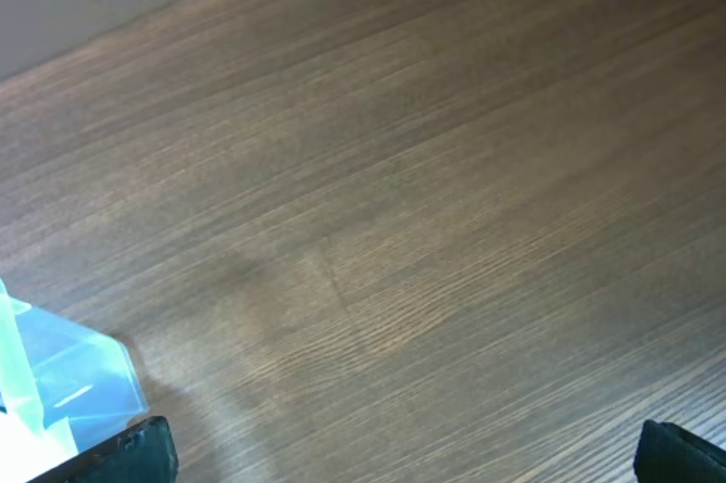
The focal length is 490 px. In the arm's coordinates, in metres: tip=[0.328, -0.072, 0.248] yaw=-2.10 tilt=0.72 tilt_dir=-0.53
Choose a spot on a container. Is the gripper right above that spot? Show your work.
Container: at (32, 365)
Going straight down, the gripper lands at: (417, 419)
Error right in the picture ≈ -0.211 m
Error up in the picture ≈ 0.026 m
Picture right, in the arm's axes = (cos(yaw), sin(yaw)) = (cos(-2.10), sin(-2.10)) = (-0.505, -0.863)
Picture up, in the arm's axes = (-sin(yaw), cos(yaw)) = (0.863, -0.505)
Move = error right * picture right + error up * picture up = -0.211 * (-0.505, -0.863) + 0.026 * (0.863, -0.505) = (0.129, 0.169) m
Target = tip + move = (0.328, -0.072) + (0.129, 0.169) = (0.457, 0.097) m
Distance to move = sqrt(0.129^2 + 0.169^2) = 0.213 m
Lined up (within 0.02 m)? 0.213 >= 0.02, so no
